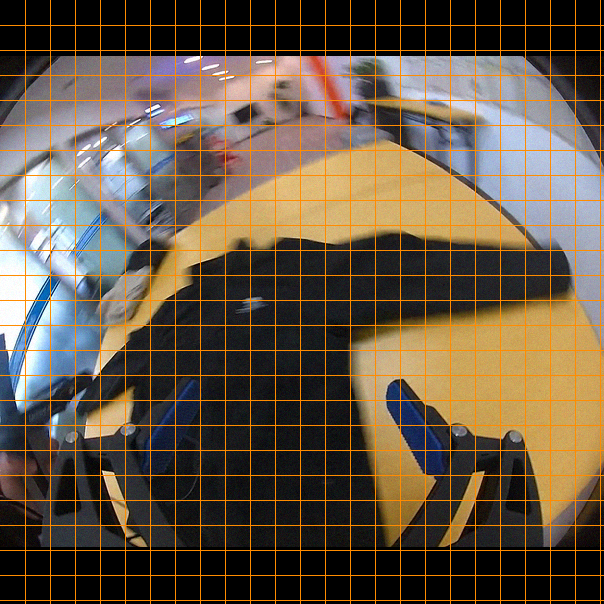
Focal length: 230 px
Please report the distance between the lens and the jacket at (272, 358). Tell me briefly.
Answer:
I'd estimate 13.5 inches.
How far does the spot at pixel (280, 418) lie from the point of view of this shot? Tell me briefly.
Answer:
Roughly 11.2 inches from the viewpoint.
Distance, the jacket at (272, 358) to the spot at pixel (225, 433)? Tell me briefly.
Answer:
It comes to 5.4 inches.
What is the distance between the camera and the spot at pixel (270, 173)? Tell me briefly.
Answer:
Roughly 123.5 inches from the viewpoint.
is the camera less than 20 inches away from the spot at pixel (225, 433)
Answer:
yes
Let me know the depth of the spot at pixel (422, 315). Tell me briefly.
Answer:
Maybe 11.2 inches.
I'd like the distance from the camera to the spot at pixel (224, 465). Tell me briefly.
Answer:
The depth is 10.5 inches.
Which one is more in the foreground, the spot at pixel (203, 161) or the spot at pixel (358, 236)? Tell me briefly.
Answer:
The spot at pixel (358, 236).
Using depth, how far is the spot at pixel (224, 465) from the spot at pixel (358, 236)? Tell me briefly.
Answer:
18.5 inches
